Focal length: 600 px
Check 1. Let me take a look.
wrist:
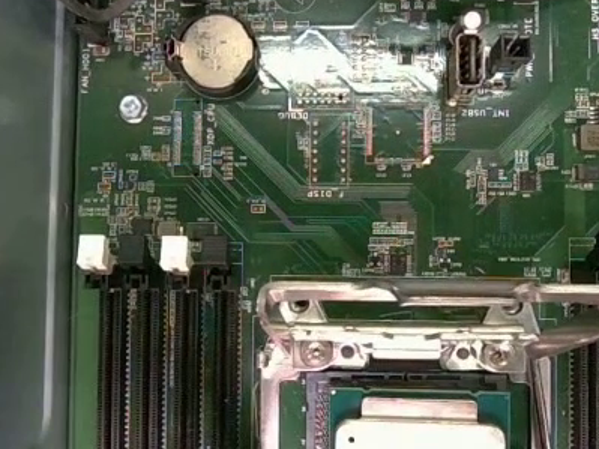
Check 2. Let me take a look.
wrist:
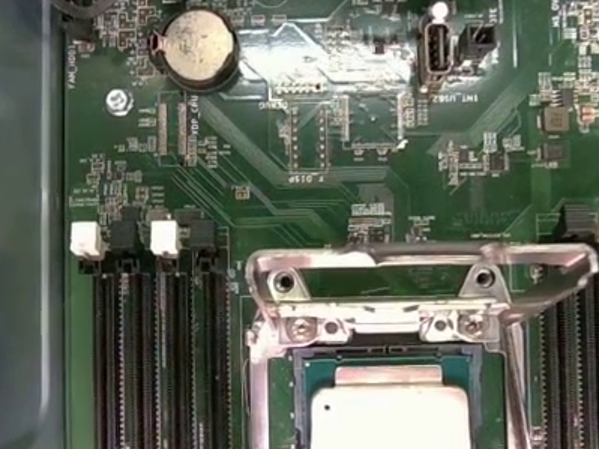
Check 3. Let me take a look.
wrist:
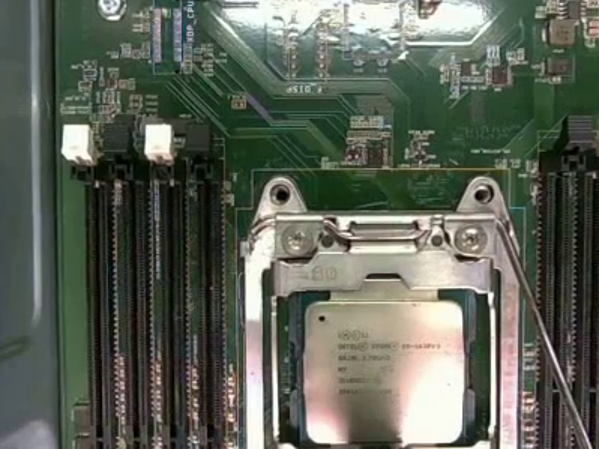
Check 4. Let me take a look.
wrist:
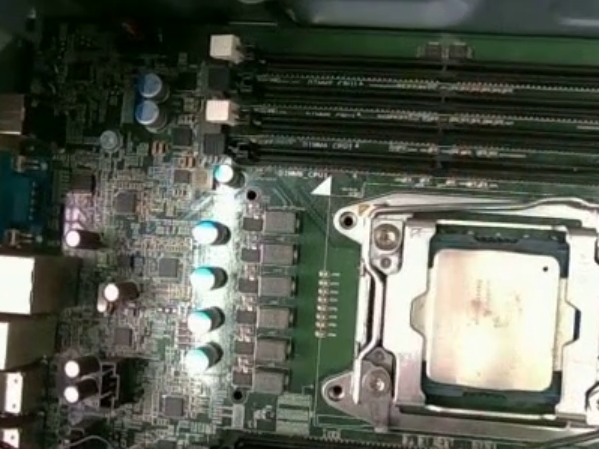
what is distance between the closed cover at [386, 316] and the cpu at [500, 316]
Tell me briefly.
~0.034 metres

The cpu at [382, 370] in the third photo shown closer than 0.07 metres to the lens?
No

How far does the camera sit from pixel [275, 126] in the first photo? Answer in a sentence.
It's about 0.162 metres away.

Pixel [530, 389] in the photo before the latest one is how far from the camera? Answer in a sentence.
Pixel [530, 389] in the photo before the latest one sits about 0.161 metres away.

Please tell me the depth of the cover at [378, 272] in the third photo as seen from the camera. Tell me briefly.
Somewhere near 0.156 metres.

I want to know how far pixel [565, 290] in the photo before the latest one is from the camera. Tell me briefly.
Approximately 0.159 metres.

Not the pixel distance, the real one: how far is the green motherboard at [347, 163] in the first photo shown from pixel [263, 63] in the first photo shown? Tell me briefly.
About 0.036 metres.

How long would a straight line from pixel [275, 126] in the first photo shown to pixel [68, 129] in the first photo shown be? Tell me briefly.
Approximately 0.056 metres.

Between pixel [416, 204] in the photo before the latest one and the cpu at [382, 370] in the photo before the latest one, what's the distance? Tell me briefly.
About 0.046 metres.

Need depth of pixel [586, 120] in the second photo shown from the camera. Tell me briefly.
About 0.165 metres.

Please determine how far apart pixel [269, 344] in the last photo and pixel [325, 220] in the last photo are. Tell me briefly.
About 0.044 metres, straight-line.

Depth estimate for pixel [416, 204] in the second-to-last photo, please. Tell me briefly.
0.163 metres.

